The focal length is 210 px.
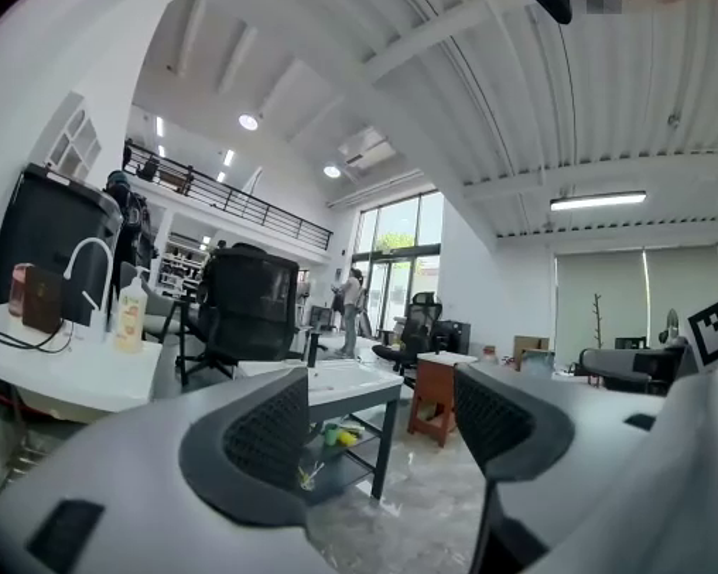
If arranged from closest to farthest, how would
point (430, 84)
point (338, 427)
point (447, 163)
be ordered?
point (338, 427) → point (430, 84) → point (447, 163)

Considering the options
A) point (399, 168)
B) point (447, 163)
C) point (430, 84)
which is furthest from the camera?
point (399, 168)

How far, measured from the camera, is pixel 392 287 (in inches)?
228.52

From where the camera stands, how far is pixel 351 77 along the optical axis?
43.03 inches

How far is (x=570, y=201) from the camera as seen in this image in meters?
1.560

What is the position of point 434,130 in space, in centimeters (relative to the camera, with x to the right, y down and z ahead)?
(69.9, -149.4, 163.7)

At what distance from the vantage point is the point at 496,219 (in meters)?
2.992

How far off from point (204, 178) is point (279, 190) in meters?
2.353

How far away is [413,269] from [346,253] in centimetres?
246.0

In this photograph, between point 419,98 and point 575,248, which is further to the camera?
point 575,248

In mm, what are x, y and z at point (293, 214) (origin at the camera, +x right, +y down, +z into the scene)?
(-2286, -2449, 6953)

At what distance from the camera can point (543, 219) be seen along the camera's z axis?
8.526ft

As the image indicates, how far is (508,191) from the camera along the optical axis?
1.979m

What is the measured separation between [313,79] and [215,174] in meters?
4.089

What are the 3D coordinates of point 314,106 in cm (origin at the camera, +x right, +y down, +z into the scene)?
(-127.7, -458.7, 438.0)

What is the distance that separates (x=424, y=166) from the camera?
189.1 cm

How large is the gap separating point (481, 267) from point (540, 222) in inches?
56.59

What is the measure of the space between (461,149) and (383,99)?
101.6 centimetres

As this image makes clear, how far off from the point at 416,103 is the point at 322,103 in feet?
14.445

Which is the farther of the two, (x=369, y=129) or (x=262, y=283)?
(x=369, y=129)

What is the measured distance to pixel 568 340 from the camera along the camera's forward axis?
2643 millimetres

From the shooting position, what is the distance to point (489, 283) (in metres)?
3.670

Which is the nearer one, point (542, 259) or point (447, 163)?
point (447, 163)
